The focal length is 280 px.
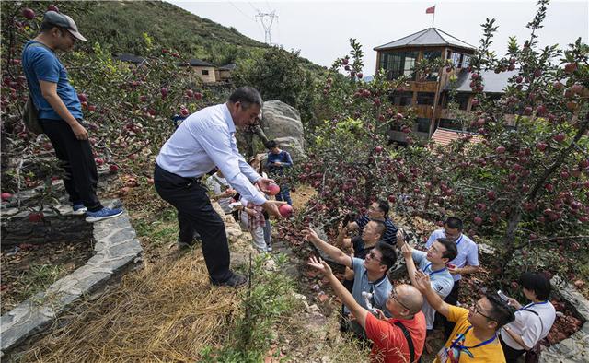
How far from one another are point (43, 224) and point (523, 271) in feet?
19.1

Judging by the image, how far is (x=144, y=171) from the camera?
16.3 ft

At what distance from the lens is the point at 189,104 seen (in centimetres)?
497

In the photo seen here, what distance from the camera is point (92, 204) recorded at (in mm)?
3109

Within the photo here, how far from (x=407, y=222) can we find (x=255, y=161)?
2.39 meters

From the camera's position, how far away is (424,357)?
10.7 ft

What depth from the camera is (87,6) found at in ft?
11.7

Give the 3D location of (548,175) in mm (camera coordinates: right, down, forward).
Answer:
(3071, -72, 3416)

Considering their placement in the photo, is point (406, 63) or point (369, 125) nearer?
point (369, 125)

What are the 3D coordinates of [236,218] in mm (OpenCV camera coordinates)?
(-1039, 663, 5016)

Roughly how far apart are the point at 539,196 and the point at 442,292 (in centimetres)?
235

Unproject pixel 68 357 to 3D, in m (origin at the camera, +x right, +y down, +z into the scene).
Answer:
(-1.49, 1.16, 1.86)

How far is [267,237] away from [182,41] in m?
37.6

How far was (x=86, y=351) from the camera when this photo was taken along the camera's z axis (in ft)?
6.30

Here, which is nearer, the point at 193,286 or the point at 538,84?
the point at 193,286

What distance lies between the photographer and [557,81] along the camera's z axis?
122 inches

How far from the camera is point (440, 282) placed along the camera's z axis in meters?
2.87

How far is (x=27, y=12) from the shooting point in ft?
9.18

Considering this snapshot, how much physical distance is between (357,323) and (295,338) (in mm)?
632

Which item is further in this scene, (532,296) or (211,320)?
(532,296)

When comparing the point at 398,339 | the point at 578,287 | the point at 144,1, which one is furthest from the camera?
the point at 144,1

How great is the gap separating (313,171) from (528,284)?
2.82 m

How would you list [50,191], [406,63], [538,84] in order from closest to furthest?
1. [50,191]
2. [538,84]
3. [406,63]
